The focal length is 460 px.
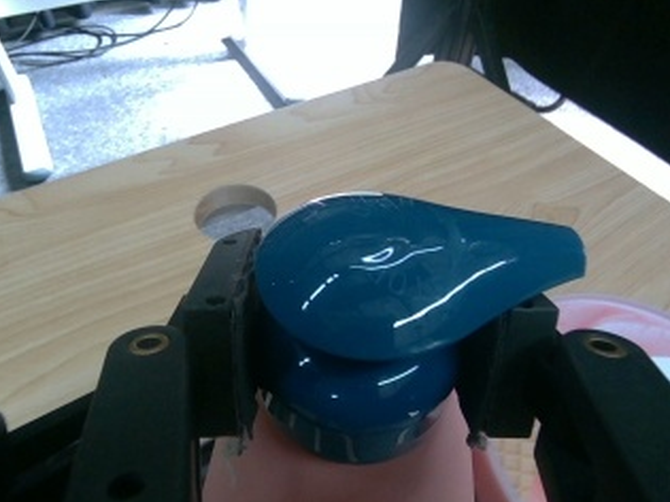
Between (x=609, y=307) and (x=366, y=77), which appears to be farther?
(x=366, y=77)

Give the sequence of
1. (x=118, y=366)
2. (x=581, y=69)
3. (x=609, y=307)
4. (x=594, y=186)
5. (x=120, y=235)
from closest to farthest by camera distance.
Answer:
(x=118, y=366), (x=609, y=307), (x=120, y=235), (x=594, y=186), (x=581, y=69)

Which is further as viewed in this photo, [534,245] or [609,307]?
[609,307]

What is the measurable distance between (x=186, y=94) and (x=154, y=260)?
1.32 m

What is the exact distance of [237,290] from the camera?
0.268ft

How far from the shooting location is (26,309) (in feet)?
0.75

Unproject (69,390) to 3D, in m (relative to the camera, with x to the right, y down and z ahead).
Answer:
(-0.122, 0.064, 0.203)

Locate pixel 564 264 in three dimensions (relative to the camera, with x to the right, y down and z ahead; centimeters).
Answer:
(3.9, 0.2, 8.2)

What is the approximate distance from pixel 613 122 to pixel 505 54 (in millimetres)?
371

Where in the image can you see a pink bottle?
[345,481]

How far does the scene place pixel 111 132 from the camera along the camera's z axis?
4.201ft

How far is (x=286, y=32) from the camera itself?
1667 millimetres

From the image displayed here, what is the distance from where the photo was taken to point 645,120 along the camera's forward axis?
42.87 inches

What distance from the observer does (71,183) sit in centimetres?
28.9

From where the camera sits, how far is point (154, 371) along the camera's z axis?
2.53 inches

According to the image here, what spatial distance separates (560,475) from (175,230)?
0.792 ft

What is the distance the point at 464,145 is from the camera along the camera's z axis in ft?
1.11

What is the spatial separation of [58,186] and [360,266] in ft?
0.92
